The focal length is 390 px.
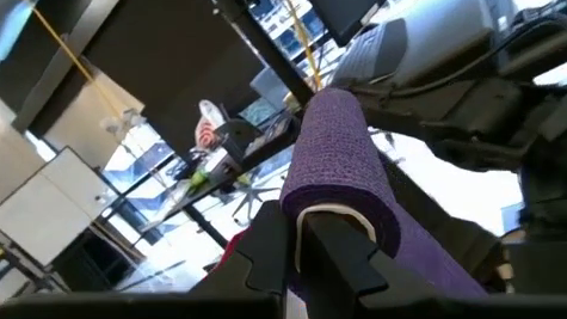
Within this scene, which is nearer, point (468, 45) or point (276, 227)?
point (276, 227)

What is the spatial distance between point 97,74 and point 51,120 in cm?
90.0

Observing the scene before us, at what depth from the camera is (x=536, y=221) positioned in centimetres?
31.3

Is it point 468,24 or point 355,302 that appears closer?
point 355,302

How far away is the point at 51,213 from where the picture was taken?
3.928 meters

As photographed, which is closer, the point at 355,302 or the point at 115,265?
the point at 355,302

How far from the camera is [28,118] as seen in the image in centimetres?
401.0

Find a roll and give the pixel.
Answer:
[336, 155]

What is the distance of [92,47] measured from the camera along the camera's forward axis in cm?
348.0

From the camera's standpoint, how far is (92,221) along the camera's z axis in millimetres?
4122

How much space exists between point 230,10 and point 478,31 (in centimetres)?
51.8

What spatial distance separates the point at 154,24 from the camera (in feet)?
10.620

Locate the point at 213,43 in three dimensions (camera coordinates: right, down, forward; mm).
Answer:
(-595, -975, 3197)

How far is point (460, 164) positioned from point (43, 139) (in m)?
4.748

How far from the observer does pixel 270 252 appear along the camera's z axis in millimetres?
73

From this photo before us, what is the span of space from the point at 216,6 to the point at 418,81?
1.593 ft

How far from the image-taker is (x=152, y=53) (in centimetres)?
336.9

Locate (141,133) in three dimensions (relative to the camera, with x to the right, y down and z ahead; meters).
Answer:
(-1.435, -0.266, 3.798)
